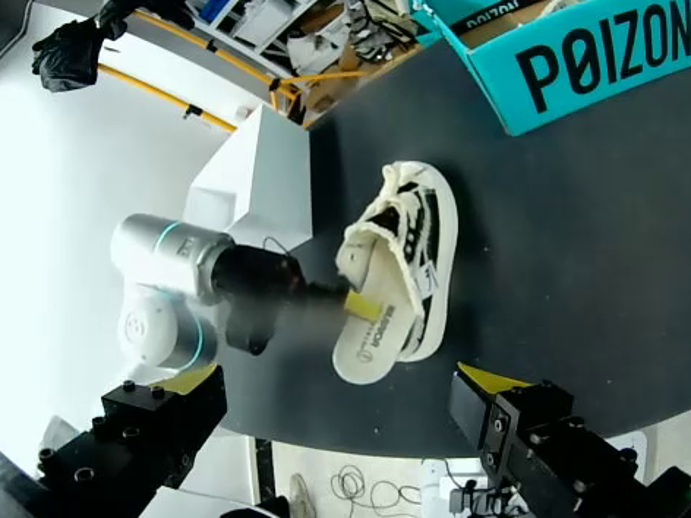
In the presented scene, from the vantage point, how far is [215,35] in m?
1.67

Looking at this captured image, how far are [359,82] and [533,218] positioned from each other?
1906 mm

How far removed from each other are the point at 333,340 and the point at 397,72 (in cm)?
52.3

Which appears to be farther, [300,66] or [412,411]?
[300,66]

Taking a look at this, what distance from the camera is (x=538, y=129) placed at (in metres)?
0.32

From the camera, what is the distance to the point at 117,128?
1.36 m

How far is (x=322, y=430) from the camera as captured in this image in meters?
0.43

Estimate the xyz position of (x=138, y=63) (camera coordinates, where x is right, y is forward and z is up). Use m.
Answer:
(-1.441, 1.473, 1.381)

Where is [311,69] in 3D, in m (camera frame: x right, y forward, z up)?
(-0.280, 2.223, 1.583)

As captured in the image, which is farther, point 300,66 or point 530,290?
point 300,66

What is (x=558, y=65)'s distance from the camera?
226 mm

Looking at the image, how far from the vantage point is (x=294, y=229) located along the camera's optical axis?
0.55 m

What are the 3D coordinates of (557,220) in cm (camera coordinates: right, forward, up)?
(23.9, 28.8, 4.4)

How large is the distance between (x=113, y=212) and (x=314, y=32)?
188.5 cm

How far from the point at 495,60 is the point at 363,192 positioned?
31.1 cm

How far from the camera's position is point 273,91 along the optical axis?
6.351ft

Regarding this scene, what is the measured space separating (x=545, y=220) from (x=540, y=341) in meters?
0.14

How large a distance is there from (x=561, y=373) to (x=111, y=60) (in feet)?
8.71

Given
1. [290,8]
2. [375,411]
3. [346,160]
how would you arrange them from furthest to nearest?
[290,8] > [346,160] > [375,411]

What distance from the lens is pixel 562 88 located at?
0.25 m

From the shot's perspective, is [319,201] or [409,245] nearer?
[409,245]

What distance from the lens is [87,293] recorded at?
1.10 metres

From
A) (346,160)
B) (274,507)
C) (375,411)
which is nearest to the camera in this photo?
(375,411)
